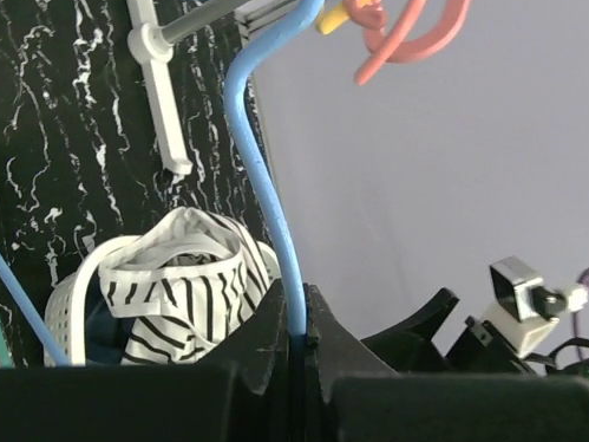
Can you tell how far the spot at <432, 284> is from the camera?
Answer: Its depth is about 84.8 cm.
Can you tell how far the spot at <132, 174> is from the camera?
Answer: Its depth is about 58.6 cm.
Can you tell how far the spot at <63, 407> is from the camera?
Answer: Its depth is about 3.2 cm.
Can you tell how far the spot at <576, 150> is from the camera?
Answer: Its depth is about 72.9 cm.
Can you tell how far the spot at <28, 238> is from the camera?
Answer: Its depth is about 45.0 cm.
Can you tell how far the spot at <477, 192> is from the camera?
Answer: Its depth is about 80.5 cm.
